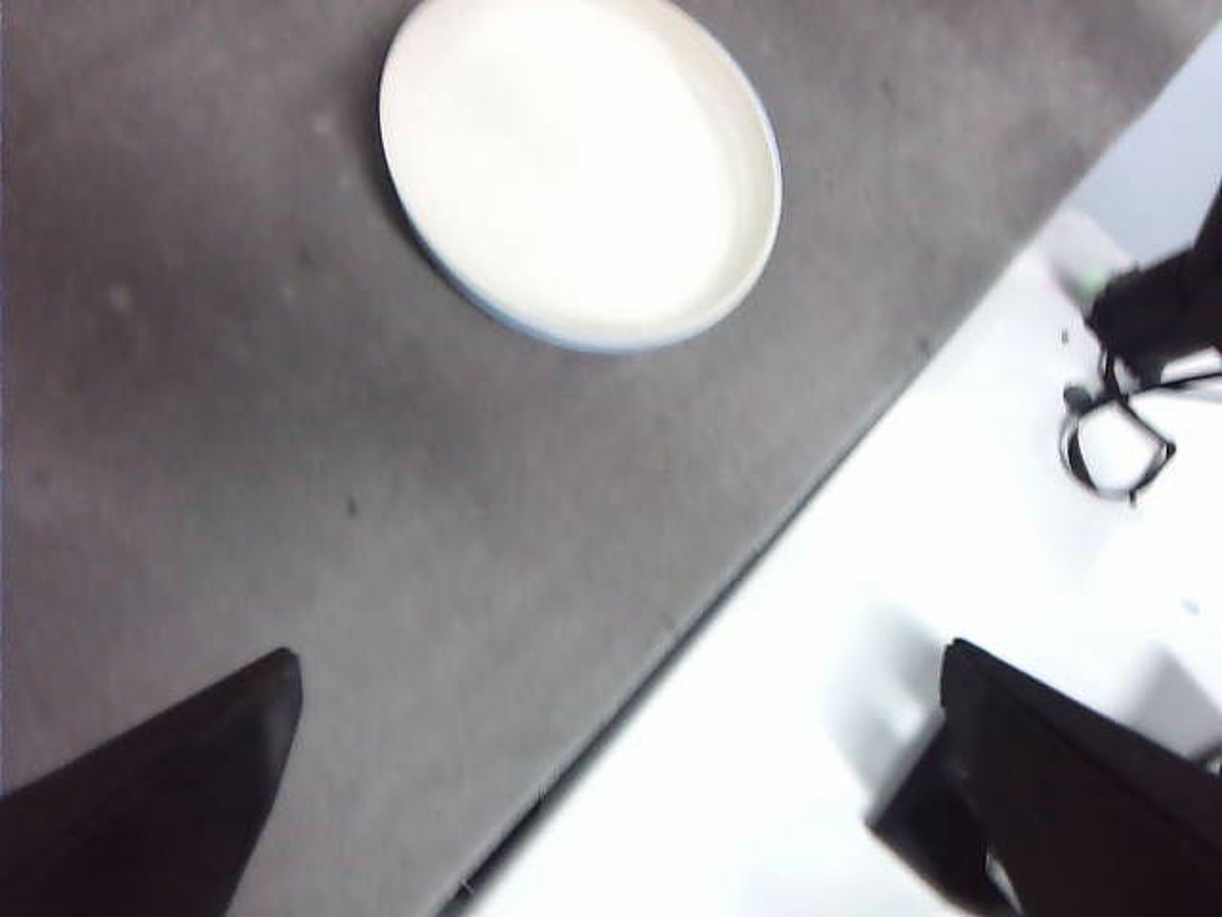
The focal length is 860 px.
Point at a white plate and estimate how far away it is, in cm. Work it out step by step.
Position in the image: (581, 167)
Edge pixels: (390, 175), (779, 175)
Apparent size = 779 - 390 = 389 px
True size ≈ 19.7 cm
Distance from the camera = focal length * true size / apparent size = 860 * 19.7 / 389 = 43.6 cm
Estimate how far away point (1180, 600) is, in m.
0.50
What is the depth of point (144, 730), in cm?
9.7
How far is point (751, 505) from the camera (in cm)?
44.4
